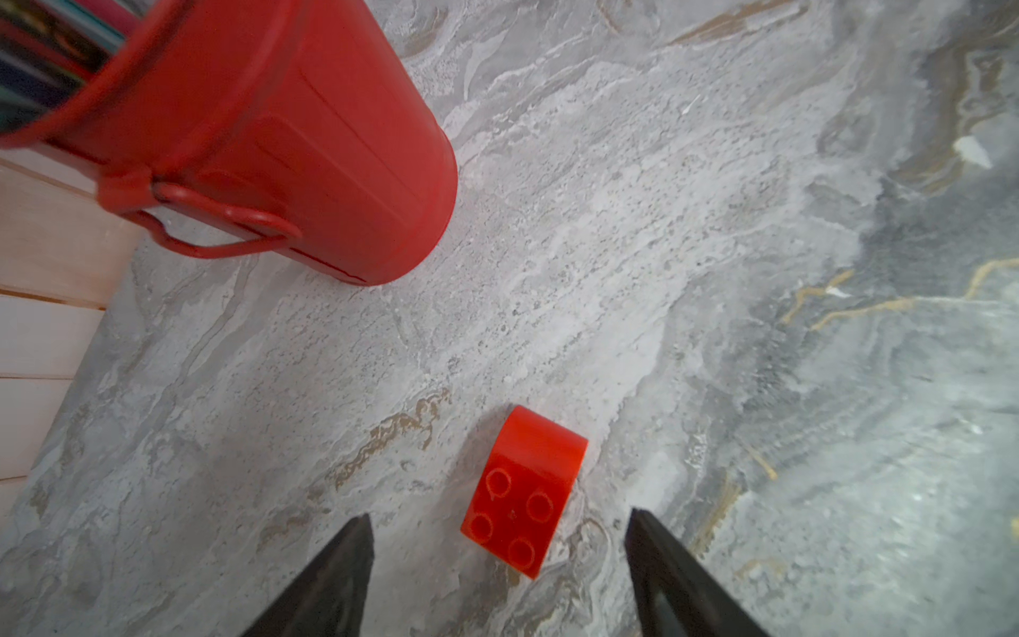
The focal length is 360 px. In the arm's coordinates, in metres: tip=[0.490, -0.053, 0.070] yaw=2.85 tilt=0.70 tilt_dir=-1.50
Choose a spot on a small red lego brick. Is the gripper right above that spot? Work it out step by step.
Small red lego brick: pixel (523, 490)
Where the gripper would land: (527, 493)
Gap right in the picture ≈ -0.002 m
Gap up in the picture ≈ 0.000 m
Picture right, in the arm's axes = (cos(yaw), sin(yaw)) = (cos(2.85), sin(2.85)) = (-0.958, 0.287)
Picture up, in the arm's axes = (-sin(yaw), cos(yaw)) = (-0.287, -0.958)
Move = gap right * picture right + gap up * picture up = -0.002 * (-0.958, 0.287) + 0.000 * (-0.287, -0.958) = (0.002, -0.001) m
Target = tip + move = (0.490, -0.053) + (0.002, -0.001) = (0.492, -0.054) m
Length of the move = sqrt(0.002^2 + (-0.001)^2) = 0.002 m
Lined up (within 0.02 m)? 0.002 < 0.02, so yes
